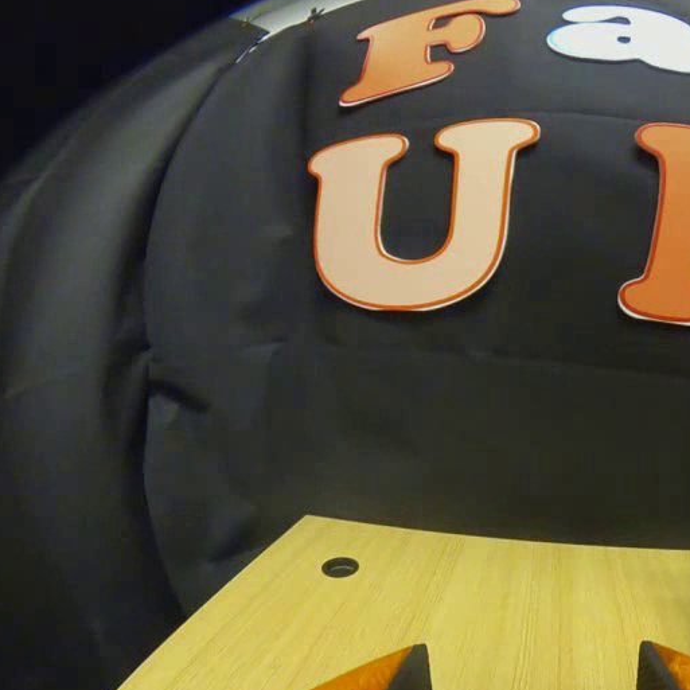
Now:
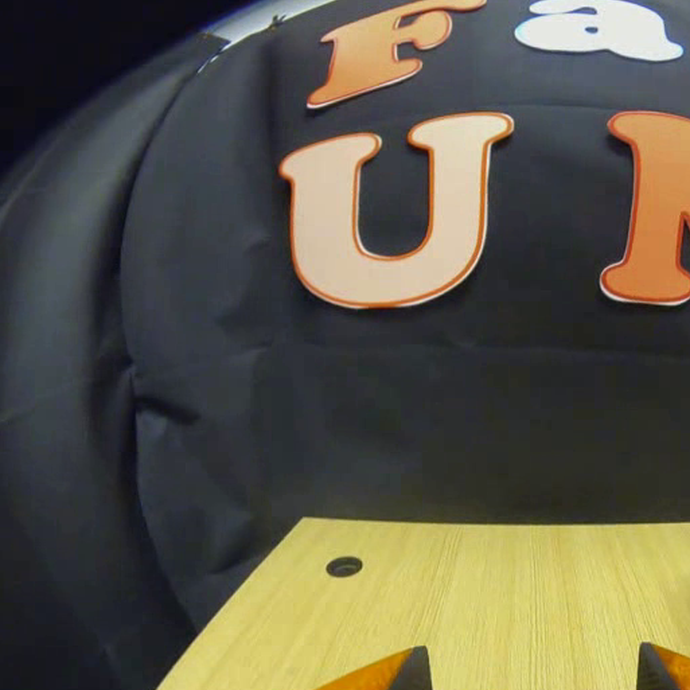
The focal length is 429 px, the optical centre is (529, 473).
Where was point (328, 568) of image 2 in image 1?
[324, 567]
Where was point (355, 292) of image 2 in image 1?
[374, 293]
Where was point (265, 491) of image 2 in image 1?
[269, 486]
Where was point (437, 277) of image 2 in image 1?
[455, 283]
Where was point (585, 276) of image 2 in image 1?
[604, 290]
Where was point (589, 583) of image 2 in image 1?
[585, 603]
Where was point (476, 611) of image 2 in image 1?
[467, 623]
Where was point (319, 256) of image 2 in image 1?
[340, 255]
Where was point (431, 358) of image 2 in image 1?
[444, 364]
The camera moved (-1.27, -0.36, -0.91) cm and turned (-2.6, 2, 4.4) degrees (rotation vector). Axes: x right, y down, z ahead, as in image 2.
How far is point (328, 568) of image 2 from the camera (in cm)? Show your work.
Same point in image 1: (324, 567)
Lens distortion: too large to triangulate
Depth ≈ 59.8 cm
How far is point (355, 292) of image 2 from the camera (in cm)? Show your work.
Same point in image 1: (374, 293)
Lens distortion: too large to triangulate
Depth ≈ 44.1 cm
